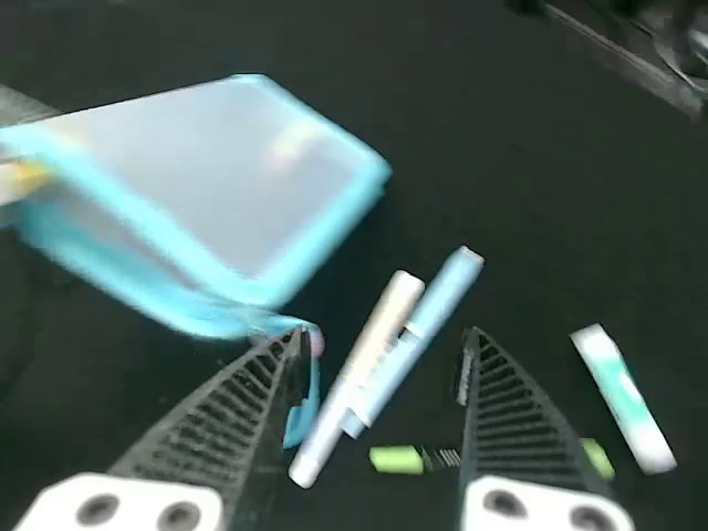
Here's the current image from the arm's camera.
The real-world distance between the green highlighter at (395, 457) and pixel (441, 245) is approximately 13.8 centimetres.
Looking through the camera, the cream pen at (371, 343) is about 30.7 centimetres away.
In the comparison between the green highlighter at (395, 457) and pixel (337, 27), the closer to the camera is the green highlighter at (395, 457).
When pixel (481, 450) and pixel (562, 156) are compared by distance to the camera, the closer is pixel (481, 450).
